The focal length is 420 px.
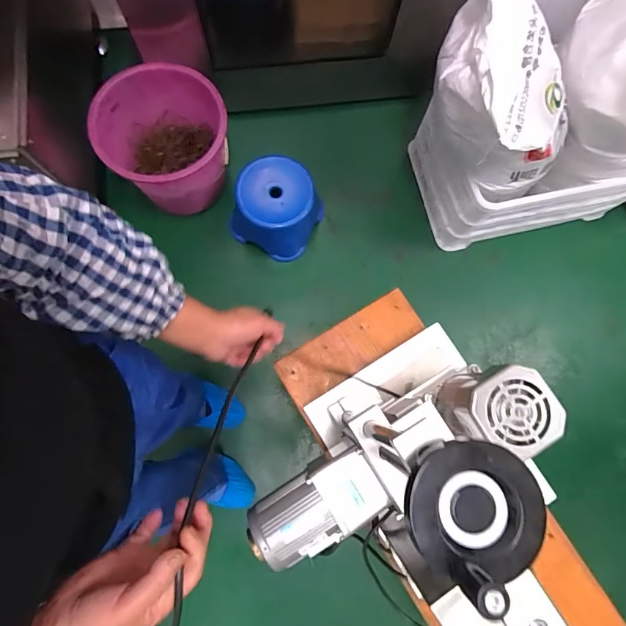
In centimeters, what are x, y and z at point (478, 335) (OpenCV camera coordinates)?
(51.6, 7.0, 129.9)

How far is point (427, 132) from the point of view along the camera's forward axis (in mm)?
1359

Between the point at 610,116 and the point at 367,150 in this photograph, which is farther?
the point at 367,150

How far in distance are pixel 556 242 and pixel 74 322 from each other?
57.99 inches

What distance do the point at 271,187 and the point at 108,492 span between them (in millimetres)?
1000

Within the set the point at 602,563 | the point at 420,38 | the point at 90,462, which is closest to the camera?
the point at 90,462

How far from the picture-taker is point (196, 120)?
1.305 m

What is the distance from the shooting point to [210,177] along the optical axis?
1163 mm

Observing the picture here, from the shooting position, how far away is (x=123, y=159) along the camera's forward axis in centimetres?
130.1

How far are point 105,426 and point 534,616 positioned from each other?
37.5cm

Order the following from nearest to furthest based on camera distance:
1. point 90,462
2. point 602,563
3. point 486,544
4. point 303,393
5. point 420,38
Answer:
1. point 486,544
2. point 90,462
3. point 303,393
4. point 602,563
5. point 420,38

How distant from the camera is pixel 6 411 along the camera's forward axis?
36.0cm

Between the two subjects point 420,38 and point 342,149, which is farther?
point 342,149

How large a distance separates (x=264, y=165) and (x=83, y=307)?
918 millimetres

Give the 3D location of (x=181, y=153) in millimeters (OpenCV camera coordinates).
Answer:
(-395, -479, 1249)

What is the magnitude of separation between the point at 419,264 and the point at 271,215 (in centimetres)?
51.9

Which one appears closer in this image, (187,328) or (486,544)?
(486,544)

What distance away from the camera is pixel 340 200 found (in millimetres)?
1501

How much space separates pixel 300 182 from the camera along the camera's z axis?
4.028 ft

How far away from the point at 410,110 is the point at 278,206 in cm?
67.6

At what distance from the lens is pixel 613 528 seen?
1157 millimetres

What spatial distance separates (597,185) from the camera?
111.0cm

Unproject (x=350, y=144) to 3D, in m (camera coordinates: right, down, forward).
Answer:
(0.135, -0.618, 1.522)
